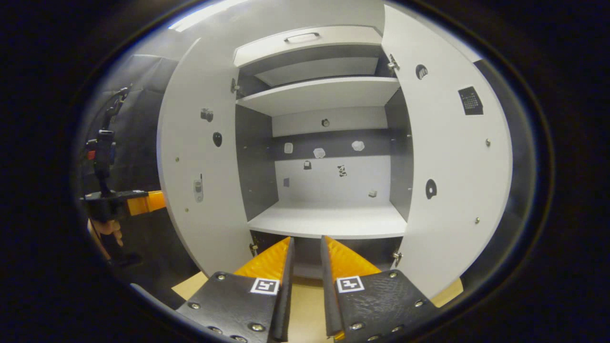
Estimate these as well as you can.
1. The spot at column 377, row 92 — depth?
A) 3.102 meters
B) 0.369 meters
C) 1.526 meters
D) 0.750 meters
B
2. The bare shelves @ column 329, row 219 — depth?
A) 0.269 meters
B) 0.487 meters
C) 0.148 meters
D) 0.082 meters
B
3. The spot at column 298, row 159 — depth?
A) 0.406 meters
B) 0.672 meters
B
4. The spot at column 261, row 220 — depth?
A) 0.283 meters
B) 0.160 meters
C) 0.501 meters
C
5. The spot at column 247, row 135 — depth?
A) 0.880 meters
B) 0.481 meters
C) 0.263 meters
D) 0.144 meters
B
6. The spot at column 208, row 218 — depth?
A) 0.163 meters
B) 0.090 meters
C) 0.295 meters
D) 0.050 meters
C
